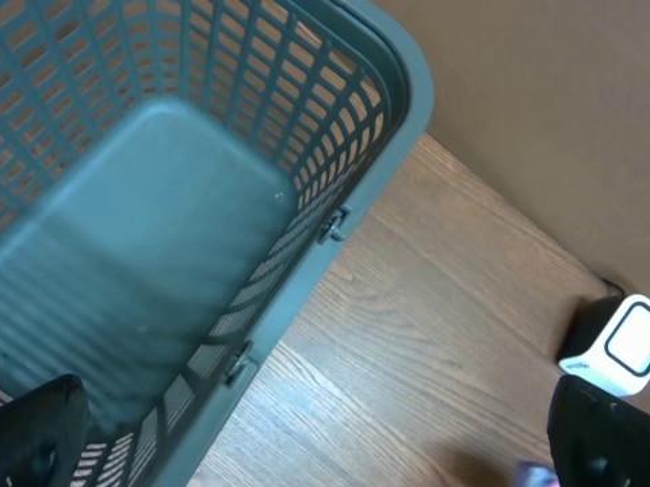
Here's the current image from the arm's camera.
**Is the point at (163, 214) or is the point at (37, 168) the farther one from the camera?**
the point at (163, 214)

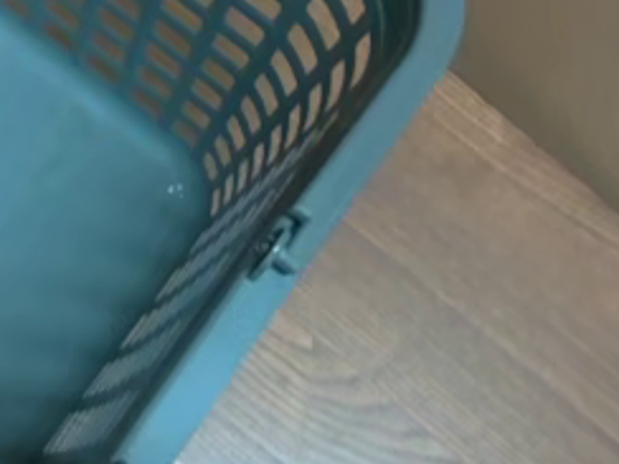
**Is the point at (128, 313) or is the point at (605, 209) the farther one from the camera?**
the point at (605, 209)

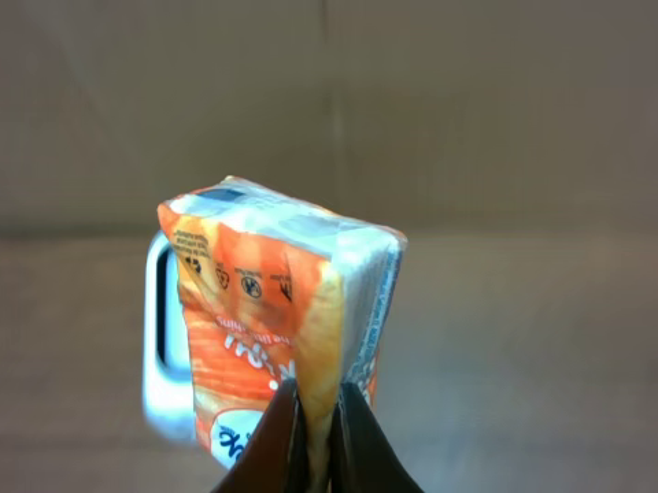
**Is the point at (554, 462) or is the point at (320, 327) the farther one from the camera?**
the point at (554, 462)

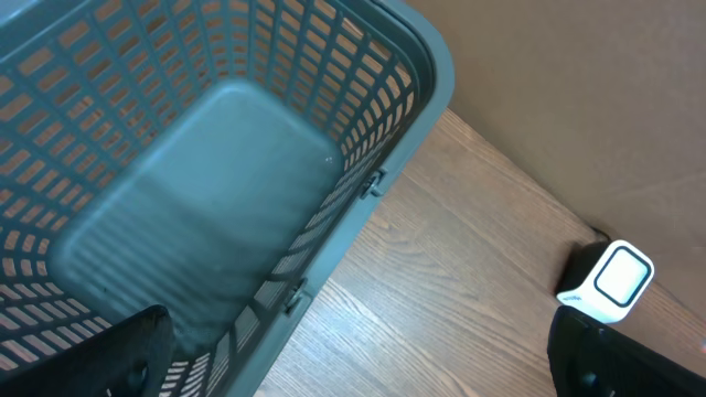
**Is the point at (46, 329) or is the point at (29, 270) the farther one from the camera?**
the point at (29, 270)

